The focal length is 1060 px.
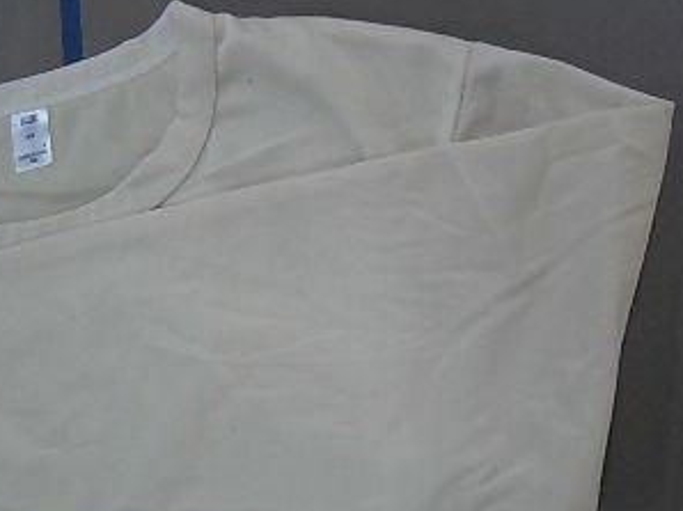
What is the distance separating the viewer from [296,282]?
0.416 metres

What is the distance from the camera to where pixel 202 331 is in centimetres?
43.0

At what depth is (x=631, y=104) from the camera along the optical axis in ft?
1.224

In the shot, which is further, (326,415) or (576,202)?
(326,415)

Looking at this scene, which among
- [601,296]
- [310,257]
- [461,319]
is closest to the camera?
[601,296]

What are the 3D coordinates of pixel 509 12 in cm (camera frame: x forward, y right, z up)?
(39.9, 6.4, 9.2)

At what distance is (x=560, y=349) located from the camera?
0.364 meters

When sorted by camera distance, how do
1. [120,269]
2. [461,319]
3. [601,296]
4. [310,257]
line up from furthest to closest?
[120,269], [310,257], [461,319], [601,296]

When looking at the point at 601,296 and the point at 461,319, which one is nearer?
the point at 601,296

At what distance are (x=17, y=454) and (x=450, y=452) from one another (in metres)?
0.194

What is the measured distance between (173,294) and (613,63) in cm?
19.7

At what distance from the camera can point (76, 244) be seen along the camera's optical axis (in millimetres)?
461

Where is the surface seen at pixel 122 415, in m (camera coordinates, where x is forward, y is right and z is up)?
(0.440, -0.089, -0.066)

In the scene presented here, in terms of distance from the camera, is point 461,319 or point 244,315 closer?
point 461,319

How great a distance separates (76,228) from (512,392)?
0.205 m

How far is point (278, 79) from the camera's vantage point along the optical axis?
16.94 inches

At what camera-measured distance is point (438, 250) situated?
15.43 inches

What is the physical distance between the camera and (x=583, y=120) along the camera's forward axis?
37.2 centimetres

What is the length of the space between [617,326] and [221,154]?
0.584ft

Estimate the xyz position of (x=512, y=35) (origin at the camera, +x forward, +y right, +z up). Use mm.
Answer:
(397, 64, 83)

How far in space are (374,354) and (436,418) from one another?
1.37 inches

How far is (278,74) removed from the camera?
0.430 m

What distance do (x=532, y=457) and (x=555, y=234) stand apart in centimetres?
7.8
